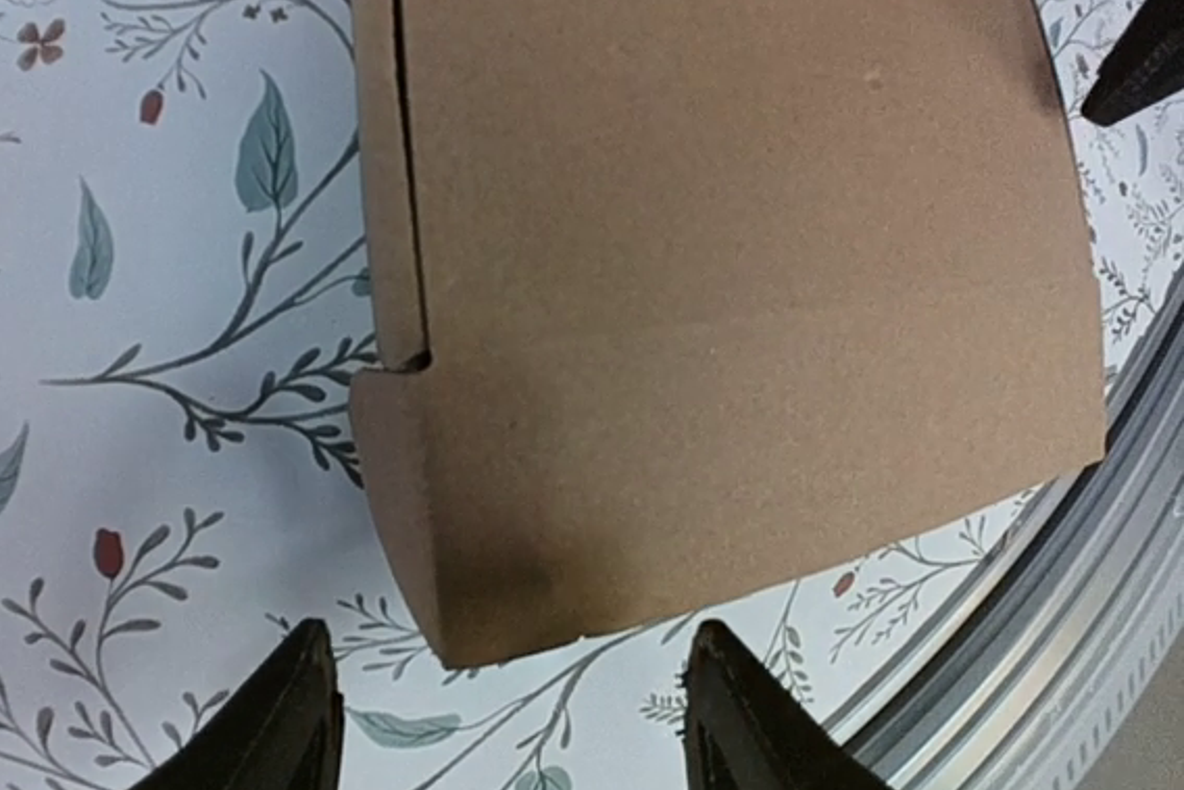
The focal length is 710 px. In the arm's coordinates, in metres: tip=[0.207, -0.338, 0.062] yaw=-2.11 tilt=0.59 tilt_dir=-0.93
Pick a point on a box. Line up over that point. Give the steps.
Box: at (736, 303)
Where the gripper would land: (497, 636)
Offset right in the image ≈ 0.040 m
Offset up in the image ≈ 0.053 m
Image right, in the arm's axes = (cos(yaw), sin(yaw)) = (cos(-2.11), sin(-2.11)) = (-0.513, -0.858)
Image up, in the arm's axes = (-sin(yaw), cos(yaw)) = (0.858, -0.513)
Move = offset right * image right + offset up * image up = 0.040 * (-0.513, -0.858) + 0.053 * (0.858, -0.513) = (0.025, -0.062) m
Goal = tip + move = (0.207, -0.338) + (0.025, -0.062) = (0.232, -0.400) m
Distance to move = sqrt(0.025^2 + (-0.062)^2) = 0.067 m
Already lined up (within 0.02 m)? 0.067 >= 0.02, so no
